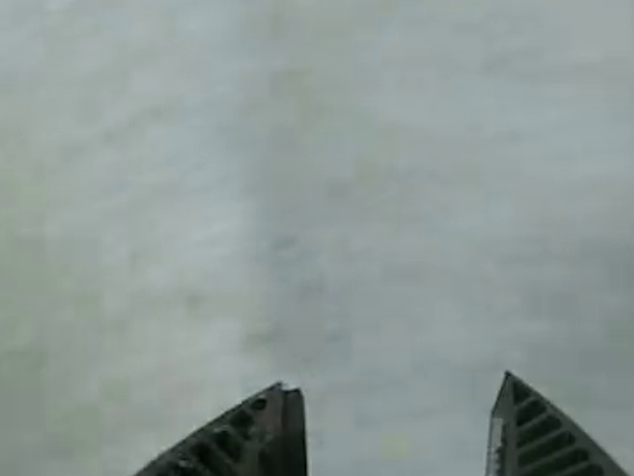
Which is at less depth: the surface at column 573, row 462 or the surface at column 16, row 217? surface at column 573, row 462
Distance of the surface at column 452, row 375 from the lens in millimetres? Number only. 282
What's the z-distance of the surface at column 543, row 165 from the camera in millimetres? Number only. 307
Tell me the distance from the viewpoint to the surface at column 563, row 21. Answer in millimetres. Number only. 326
